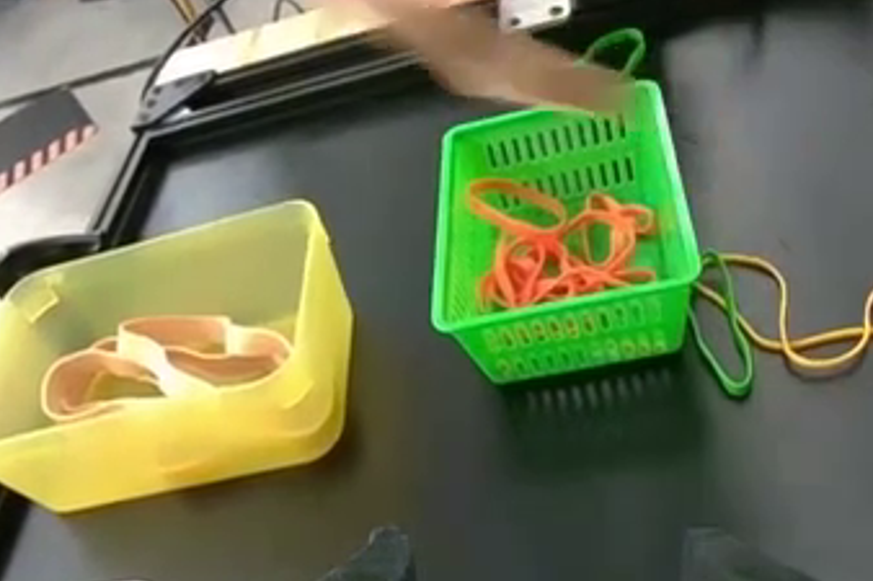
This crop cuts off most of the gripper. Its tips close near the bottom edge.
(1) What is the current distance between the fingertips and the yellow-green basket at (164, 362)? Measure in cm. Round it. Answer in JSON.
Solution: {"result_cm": 37}
